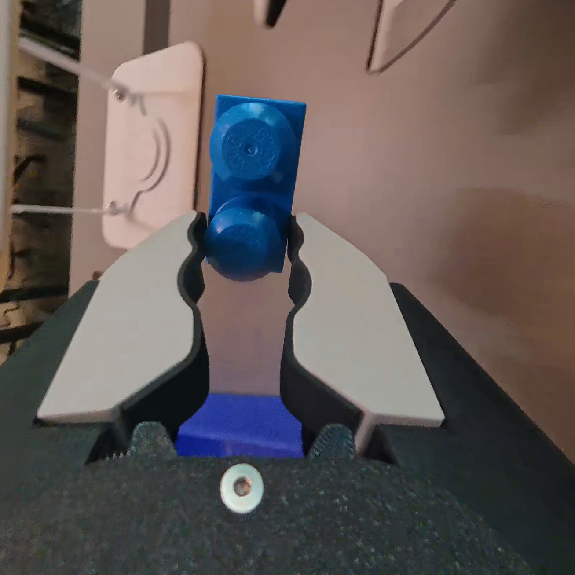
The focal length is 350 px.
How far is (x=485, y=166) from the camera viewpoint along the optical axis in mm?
228

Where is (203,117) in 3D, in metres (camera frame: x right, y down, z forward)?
(-0.087, -0.176, 0.338)

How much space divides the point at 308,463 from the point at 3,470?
4.6 cm

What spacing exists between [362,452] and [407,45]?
0.122 metres

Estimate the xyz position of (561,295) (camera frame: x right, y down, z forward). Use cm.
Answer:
(15.2, 0.2, 22.1)

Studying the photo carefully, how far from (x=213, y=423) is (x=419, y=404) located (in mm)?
211

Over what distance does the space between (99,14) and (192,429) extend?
20.45 inches

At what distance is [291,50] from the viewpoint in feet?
0.917

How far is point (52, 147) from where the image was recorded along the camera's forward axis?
181.5cm

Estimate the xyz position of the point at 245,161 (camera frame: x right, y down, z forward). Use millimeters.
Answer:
(-13, -39, 104)

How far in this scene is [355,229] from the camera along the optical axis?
0.275 meters

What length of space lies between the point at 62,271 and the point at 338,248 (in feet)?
7.183

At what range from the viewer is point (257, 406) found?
30.0cm

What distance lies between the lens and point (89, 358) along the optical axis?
70mm

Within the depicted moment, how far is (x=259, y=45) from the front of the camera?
0.294m

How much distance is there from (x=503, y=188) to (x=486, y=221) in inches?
0.85

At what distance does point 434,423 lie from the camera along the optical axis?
0.226ft

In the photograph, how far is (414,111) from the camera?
0.242 meters
